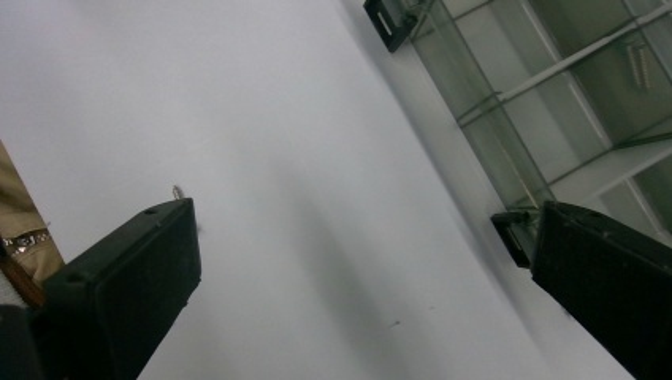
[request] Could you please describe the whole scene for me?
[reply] Two black gripper jaws are held apart above a plain white surface, with a small screw near the tip of the left one. A clear divided box with black latches sits at the upper right, and part of something tan and brown shows at the left edge.
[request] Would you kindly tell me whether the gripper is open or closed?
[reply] The gripper is open, with a wide gap between its jaws.
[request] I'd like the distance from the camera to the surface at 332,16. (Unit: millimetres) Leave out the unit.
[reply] 169
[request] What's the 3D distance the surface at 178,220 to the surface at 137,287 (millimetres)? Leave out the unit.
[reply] 18
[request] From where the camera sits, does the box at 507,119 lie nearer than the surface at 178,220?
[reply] no
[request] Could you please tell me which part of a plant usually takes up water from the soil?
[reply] The roots
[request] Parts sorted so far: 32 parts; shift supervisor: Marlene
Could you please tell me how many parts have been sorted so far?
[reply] 32 parts
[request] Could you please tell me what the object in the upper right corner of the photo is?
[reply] It is a clear box divided into compartments, with black latches.
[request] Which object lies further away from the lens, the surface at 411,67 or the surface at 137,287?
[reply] surface at 411,67
